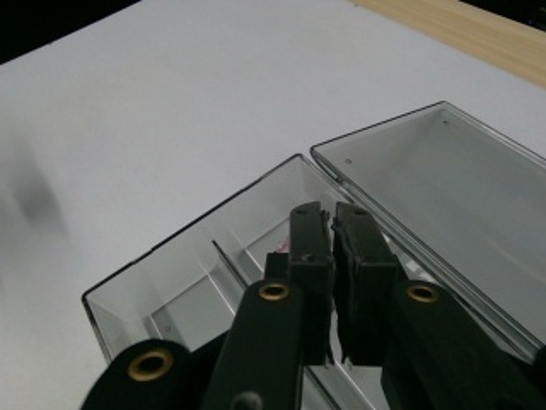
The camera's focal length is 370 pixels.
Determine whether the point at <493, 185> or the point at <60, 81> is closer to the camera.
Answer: The closer one is the point at <493, 185>.
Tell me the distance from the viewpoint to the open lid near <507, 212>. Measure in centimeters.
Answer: Roughly 20 centimetres.
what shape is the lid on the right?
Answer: It's a rectangle with slightly rounded corners.
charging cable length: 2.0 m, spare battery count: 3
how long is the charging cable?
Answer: 2.0 m
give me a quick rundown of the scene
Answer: A clear plastic box with divided compartments sits open on a white surface, with its lid flipped out to the right. A black gripper with brass-coloured rings at its joints reaches over it from the bottom of the view. There's a strip of light wood in the top right corner and a dark area at the top left.
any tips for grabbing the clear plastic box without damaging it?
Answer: Grip it gently by a side wall and don't squeeze hard, since thin clear plastic can crack.
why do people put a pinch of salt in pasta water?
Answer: It seasons the pasta as it cooks so it tastes less bland.
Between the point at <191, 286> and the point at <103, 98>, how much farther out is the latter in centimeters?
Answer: Around 13 centimetres, I think.
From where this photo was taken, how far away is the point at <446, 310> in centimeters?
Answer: I'd estimate 6 centimetres.
